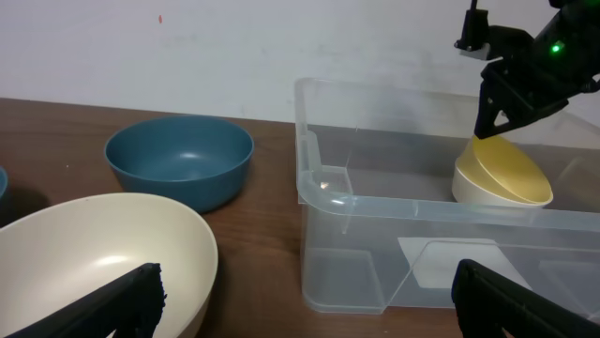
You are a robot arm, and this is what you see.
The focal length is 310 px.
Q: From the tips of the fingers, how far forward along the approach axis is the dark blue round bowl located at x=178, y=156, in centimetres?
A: 32.5 cm
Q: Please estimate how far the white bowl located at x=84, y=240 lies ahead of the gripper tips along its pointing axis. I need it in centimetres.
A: 14.4 cm
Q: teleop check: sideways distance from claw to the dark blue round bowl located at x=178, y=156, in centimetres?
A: left: 17.5 cm
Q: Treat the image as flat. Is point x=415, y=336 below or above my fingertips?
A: below
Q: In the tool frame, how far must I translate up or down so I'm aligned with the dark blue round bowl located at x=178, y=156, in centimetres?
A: down: 10.1 cm
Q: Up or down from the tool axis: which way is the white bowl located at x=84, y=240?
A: down
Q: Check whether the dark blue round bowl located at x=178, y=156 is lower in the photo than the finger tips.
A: no
